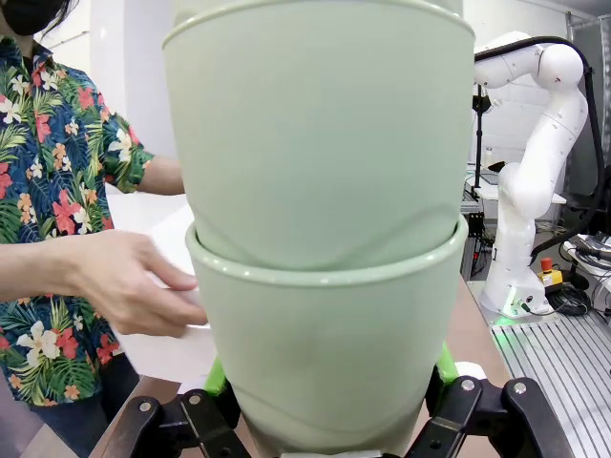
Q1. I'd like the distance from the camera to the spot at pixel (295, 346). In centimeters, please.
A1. Roughly 7.4 cm.

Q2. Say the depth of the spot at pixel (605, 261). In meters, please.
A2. Somewhere near 0.849 m.

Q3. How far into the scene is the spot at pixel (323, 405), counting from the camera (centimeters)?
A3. 8.2 cm, roughly.

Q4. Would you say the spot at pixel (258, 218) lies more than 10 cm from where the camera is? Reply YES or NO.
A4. NO

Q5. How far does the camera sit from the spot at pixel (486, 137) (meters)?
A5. Maybe 3.236 m.

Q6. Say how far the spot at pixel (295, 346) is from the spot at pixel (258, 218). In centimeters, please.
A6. Roughly 3.0 cm in a straight line.

